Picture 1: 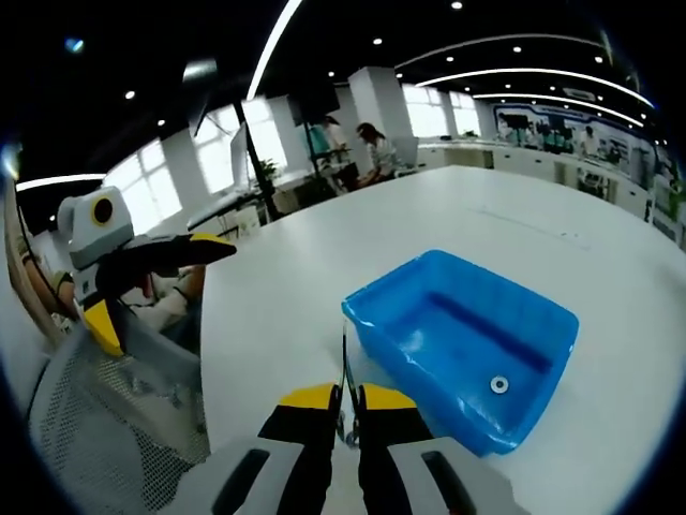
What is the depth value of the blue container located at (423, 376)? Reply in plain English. The distance between the lens and the blue container located at (423, 376) is 0.119 m.
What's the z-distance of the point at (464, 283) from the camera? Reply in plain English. From the lens, the point at (464, 283) is about 0.199 m away.
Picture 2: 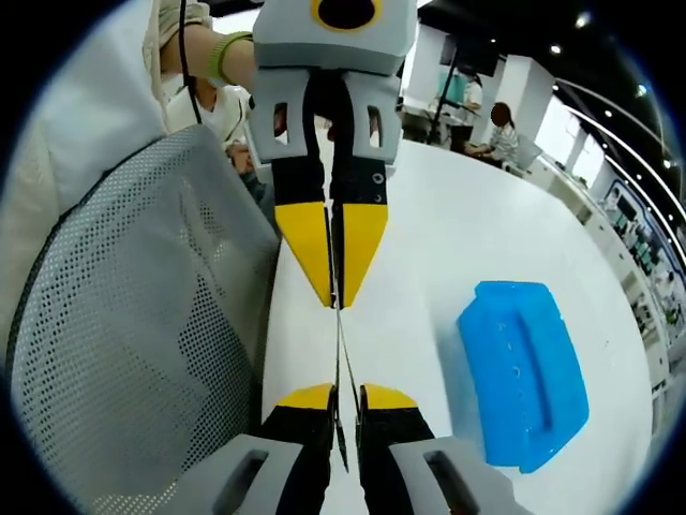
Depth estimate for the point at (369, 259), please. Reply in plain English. The point at (369, 259) appears at a camera distance of 0.097 m.
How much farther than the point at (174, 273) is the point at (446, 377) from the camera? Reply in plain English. The offset in depth of the point at (446, 377) relative to the point at (174, 273) is 0.027 m.
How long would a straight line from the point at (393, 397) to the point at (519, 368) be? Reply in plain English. The vector from the point at (393, 397) to the point at (519, 368) has a length of 0.186 m.
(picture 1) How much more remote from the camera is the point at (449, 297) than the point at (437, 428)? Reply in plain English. The distance from the camera to the point at (449, 297) minus the distance to the point at (437, 428) comes out to 0.098 m.
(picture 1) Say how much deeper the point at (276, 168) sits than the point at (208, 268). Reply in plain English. Measured from the camera, the point at (276, 168) sits behind the point at (208, 268) by 2.204 m.
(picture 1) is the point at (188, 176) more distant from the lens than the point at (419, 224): yes
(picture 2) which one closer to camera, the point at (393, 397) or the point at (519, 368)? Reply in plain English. The point at (393, 397) and the point at (519, 368) differ in depth, and the closer of them is the point at (393, 397).
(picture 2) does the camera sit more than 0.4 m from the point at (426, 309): no
